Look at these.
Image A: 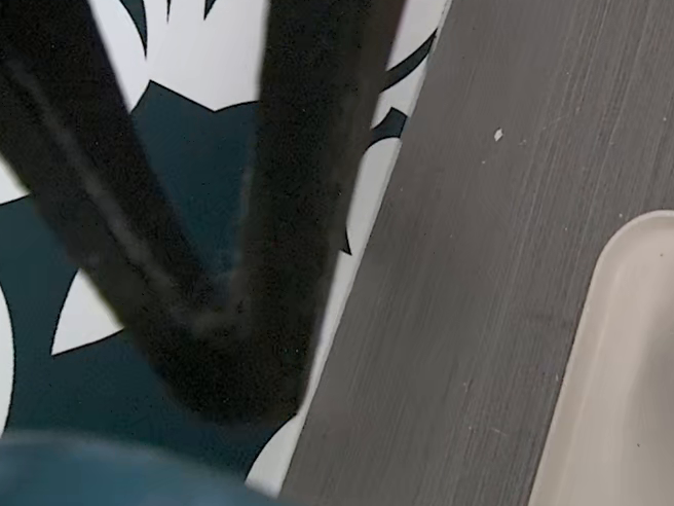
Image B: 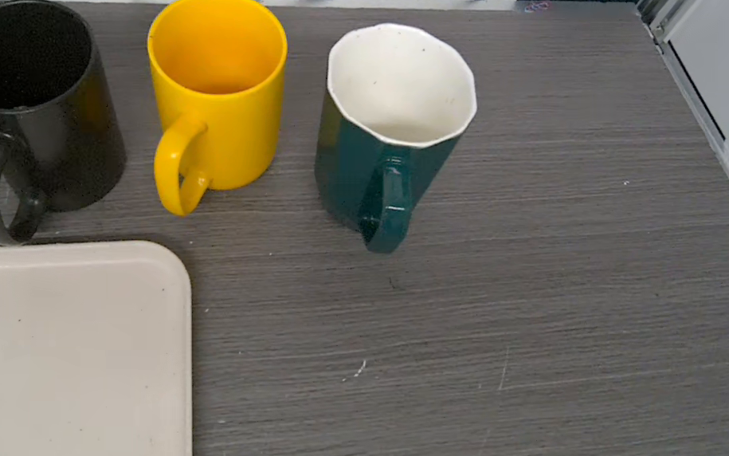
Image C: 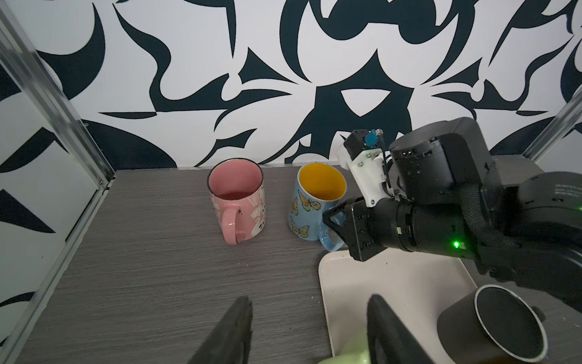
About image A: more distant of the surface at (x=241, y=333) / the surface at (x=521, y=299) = surface at (x=521, y=299)
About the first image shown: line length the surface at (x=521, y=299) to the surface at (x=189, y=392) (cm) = 32.0
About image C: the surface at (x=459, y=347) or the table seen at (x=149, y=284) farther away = table seen at (x=149, y=284)
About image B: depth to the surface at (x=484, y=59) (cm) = 49.1
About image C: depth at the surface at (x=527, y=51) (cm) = 46.9
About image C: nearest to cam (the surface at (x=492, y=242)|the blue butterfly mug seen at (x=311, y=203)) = surface at (x=492, y=242)
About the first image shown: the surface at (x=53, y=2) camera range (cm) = 8.4
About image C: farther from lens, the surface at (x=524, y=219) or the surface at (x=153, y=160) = surface at (x=153, y=160)
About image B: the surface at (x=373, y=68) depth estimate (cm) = 32.3
